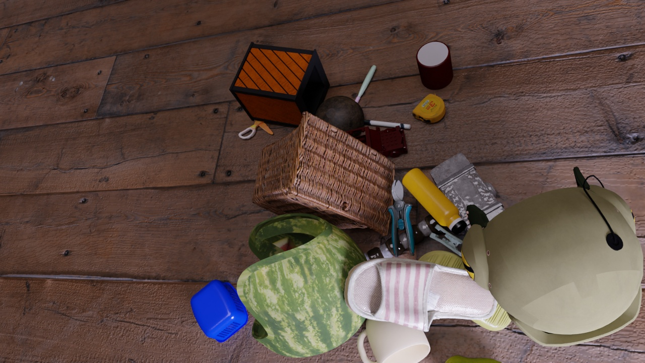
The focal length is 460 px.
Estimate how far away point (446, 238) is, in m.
0.816
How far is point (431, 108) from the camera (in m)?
1.017
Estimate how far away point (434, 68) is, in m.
1.016
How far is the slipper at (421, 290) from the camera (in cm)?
75.3
